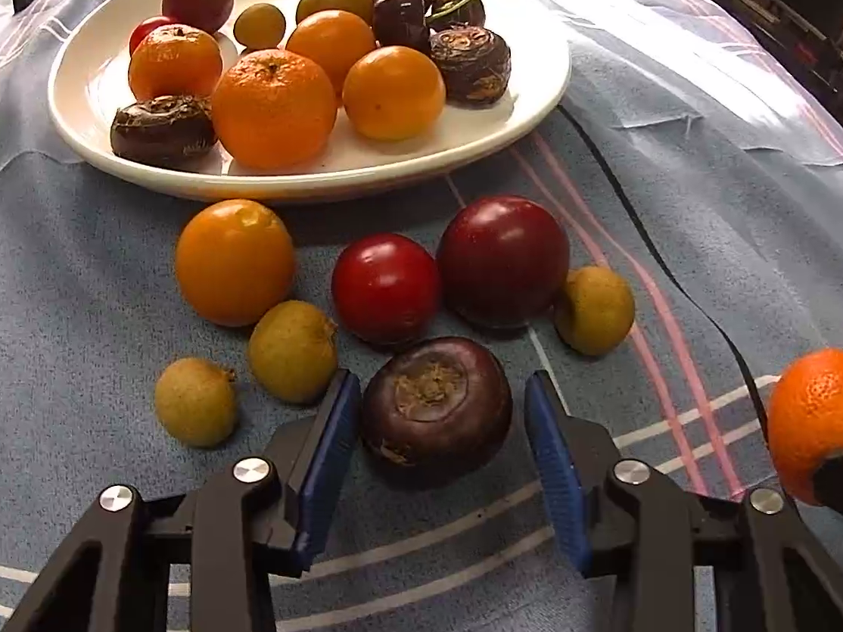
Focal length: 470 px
Given the red fruit at pixel (504, 252) and the blue cloth at pixel (802, 225), return the one farther from the camera. Use a full sentence.
Answer: Of the red fruit at pixel (504, 252) and the blue cloth at pixel (802, 225), the one sitting further away is the blue cloth.
how wide the red fruit at pixel (504, 252) is? Measure in centimeters. Use a full sentence.
Answer: The real-world width of the red fruit at pixel (504, 252) is close to 3.7 cm.
In three-dimensional space, how far apart are the white plate at pixel (88, 85) and the small yellow fruit at pixel (596, 309)? Measure in centimeters. Use a full sentence.
Answer: A straight line from the white plate at pixel (88, 85) to the small yellow fruit at pixel (596, 309) would be 23.3 cm long.
i need the depth for the small yellow fruit at pixel (596, 309)
Measure in centimeters. Use a full sentence.
Answer: Along the camera's viewing axis, the small yellow fruit at pixel (596, 309) is 13.0 cm out.
